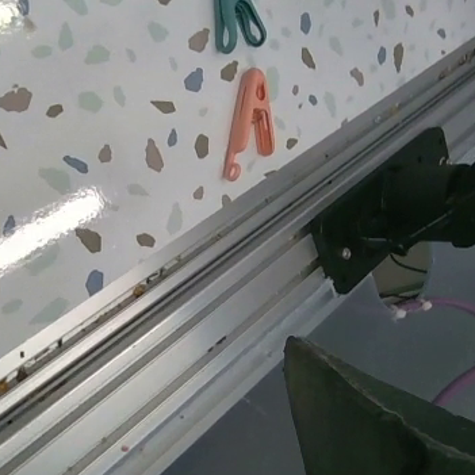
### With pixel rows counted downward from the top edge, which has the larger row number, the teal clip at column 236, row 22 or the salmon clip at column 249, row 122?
the salmon clip

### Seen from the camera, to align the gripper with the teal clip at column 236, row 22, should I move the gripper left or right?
right

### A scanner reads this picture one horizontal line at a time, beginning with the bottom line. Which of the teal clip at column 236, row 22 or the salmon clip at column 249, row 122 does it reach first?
the salmon clip

